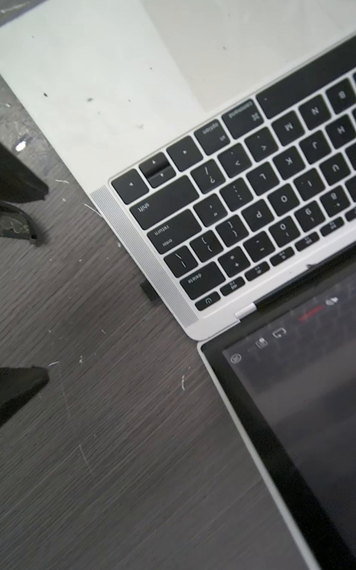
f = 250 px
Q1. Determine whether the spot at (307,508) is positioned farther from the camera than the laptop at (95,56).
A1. No

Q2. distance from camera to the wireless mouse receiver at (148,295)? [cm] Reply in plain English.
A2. About 17.6 cm.

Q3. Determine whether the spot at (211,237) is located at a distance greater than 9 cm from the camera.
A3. Yes

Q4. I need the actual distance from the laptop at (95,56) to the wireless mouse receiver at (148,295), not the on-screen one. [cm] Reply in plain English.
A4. Just about 14.4 cm.

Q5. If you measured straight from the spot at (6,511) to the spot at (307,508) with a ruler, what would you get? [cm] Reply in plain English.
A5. Best guess: 22.6 cm.

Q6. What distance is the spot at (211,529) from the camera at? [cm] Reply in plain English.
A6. I'd estimate 21.8 cm.

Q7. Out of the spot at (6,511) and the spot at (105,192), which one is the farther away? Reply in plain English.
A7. The spot at (6,511), I'd say.

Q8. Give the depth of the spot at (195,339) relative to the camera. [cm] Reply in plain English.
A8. The depth is 18.1 cm.

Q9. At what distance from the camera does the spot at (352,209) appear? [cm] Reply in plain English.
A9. 17.6 cm from the camera.

